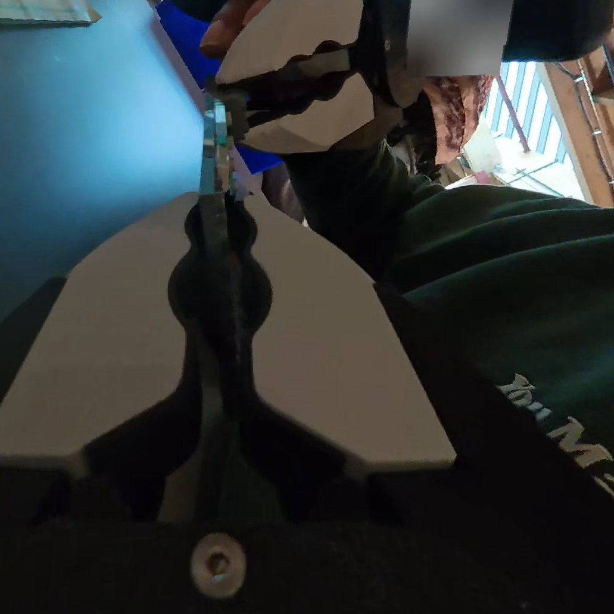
- closest to cam between pixel [192, 541] and pixel [229, 164]?
- Pixel [192, 541]
- From where the camera is, is pixel [605, 261] the more distant one compared to pixel [68, 120]?
- Yes
- How far is pixel [345, 248] to pixel [127, 206]?
- Roughly 21.9cm
- What's the range from the camera to pixel [155, 442]?
- Roughly 7.0cm
- Which is nearest the camera out of pixel [345, 248] and pixel [127, 206]?
- Pixel [127, 206]
- how far apart pixel [229, 164] and pixel [605, 261]
- Roughly 25.9cm
